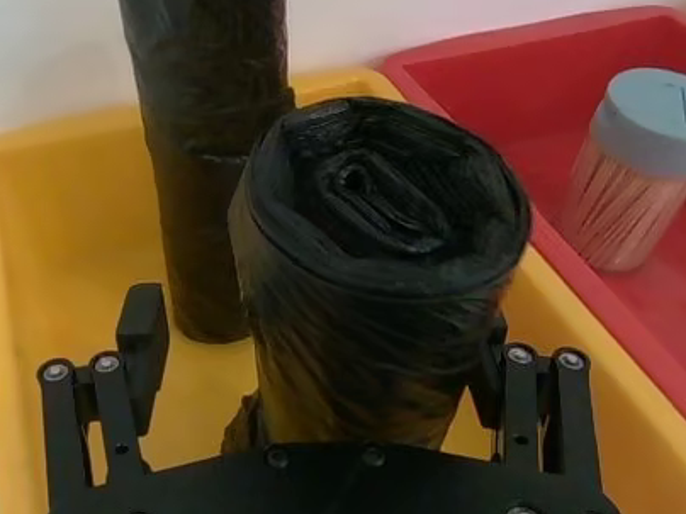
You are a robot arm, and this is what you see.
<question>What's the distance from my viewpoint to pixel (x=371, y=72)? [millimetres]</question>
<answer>Approximately 312 mm.</answer>
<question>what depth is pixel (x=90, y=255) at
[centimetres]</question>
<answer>Approximately 31.3 cm.</answer>
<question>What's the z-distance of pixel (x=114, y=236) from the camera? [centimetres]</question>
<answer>Approximately 31.3 cm.</answer>
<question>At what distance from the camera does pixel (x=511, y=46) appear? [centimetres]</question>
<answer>Approximately 33.4 cm.</answer>
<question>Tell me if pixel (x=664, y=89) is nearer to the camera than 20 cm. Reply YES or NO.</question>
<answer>NO.</answer>
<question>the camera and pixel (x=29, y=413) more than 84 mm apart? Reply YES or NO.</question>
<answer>YES.</answer>
